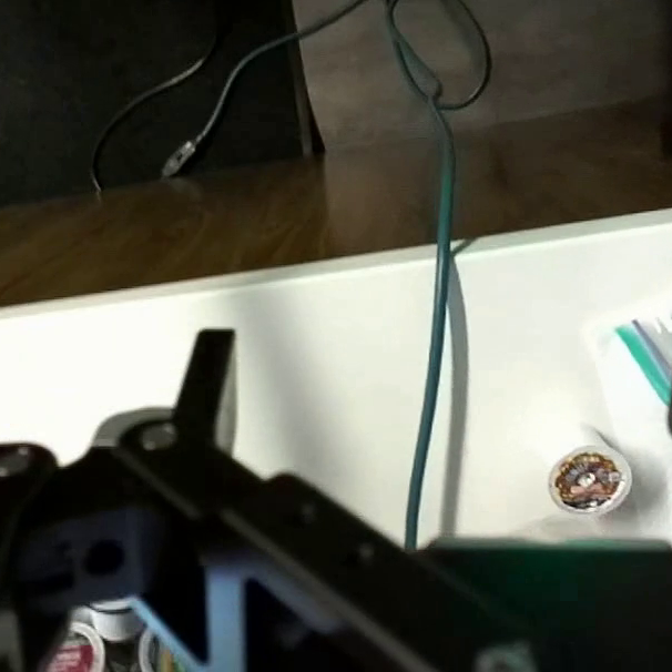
What's the loose pod at (588, 478)'s width? The loose pod at (588, 478) is roughly 4.9 cm across.
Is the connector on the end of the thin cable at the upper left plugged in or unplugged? The connector is unplugged.
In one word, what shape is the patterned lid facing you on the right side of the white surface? Round
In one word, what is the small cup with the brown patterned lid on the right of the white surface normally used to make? Coffee
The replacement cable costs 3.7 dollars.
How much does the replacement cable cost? 3.7 dollars
